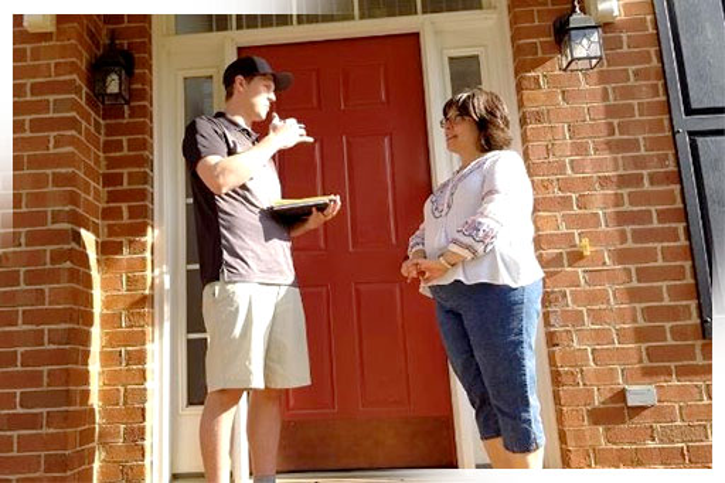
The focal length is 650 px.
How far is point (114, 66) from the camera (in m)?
2.92
